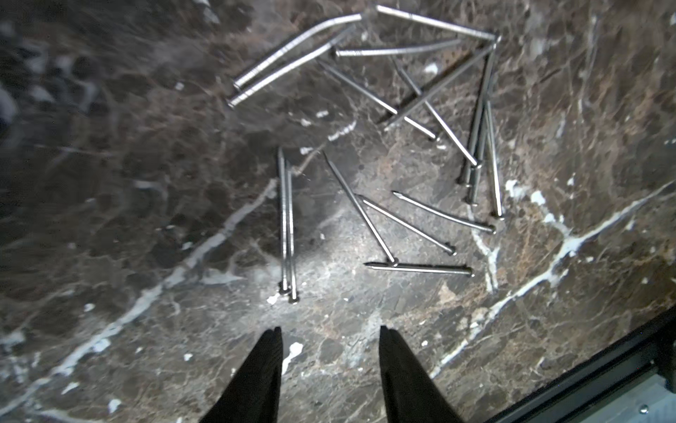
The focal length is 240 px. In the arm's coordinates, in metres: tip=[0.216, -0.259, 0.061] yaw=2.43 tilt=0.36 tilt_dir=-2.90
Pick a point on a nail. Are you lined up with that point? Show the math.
Nail: at (487, 228)
Spot straight below the gripper: (315, 282)
Error right in the picture ~ 0.111 m
Error up in the picture ~ 0.026 m
Picture right, in the arm's axes = (cos(yaw), sin(yaw)) = (cos(2.43), sin(2.43)) = (-0.757, 0.653)
Picture up, in the arm's axes = (-sin(yaw), cos(yaw)) = (-0.653, -0.757)
Move = error right * picture right + error up * picture up = 0.111 * (-0.757, 0.653) + 0.026 * (-0.653, -0.757) = (-0.101, 0.053) m
Target = tip + move = (0.216, -0.259) + (-0.101, 0.053) = (0.115, -0.206) m
Distance to move = sqrt((-0.101)**2 + 0.053**2) = 0.114 m
Lined up (within 0.02 m)? 0.114 >= 0.02, so no
